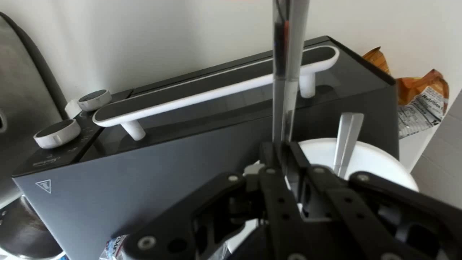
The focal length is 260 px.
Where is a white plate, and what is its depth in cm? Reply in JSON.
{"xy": [371, 160], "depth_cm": 20.4}
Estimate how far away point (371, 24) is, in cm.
36.3
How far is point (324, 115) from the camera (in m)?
0.214
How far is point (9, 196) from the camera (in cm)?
33.7
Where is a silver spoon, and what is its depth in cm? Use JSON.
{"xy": [350, 124], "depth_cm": 19.0}
